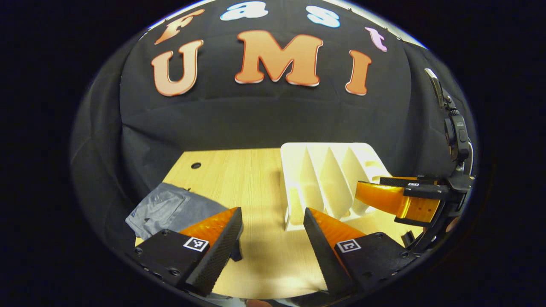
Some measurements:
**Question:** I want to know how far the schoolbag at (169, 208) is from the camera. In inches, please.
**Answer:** Roughly 10.7 in from the viewpoint.

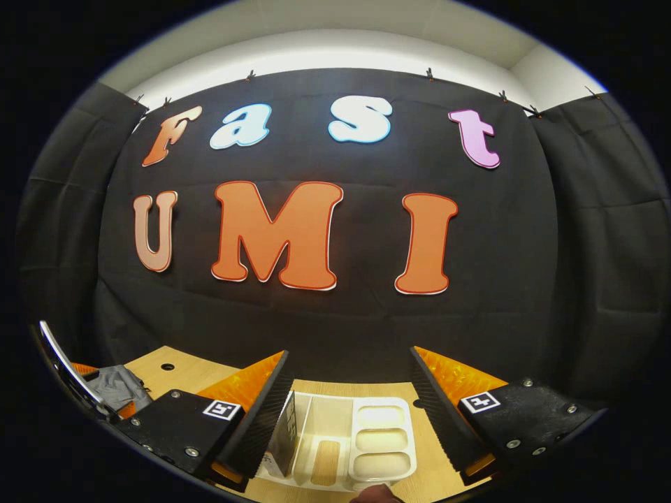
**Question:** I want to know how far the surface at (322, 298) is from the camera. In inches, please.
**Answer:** Roughly 22.9 in from the viewpoint.

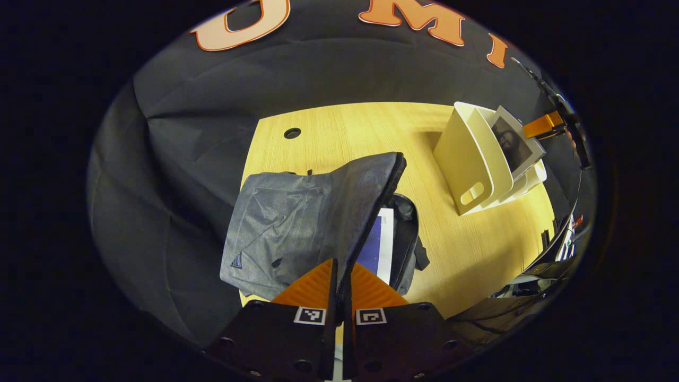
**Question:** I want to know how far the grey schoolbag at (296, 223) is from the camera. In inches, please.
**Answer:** Roughly 12.6 in from the viewpoint.

